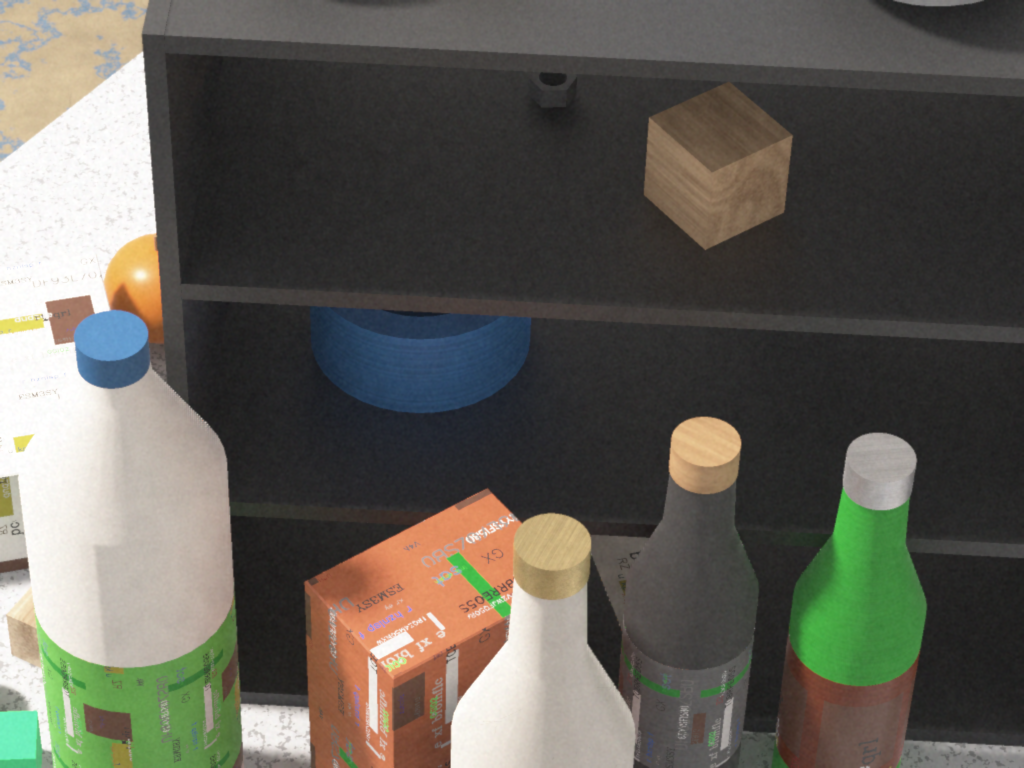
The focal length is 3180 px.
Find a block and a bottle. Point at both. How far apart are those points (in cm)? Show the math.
Block: at (717, 165), depth ≈ 135.9 cm
Bottle: at (855, 624), depth ≈ 140.4 cm
Difference in the image plane ≈ 21.0 cm
Depth difference = 140.4 − 135.9 = 4.5 cm
Total distance = √(difference in the image plane² + depth difference²) = √(21.0² + 4.5²) = 21.5 cm
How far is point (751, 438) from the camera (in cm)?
149.5
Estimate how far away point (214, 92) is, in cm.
144.9
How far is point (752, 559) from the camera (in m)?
1.62
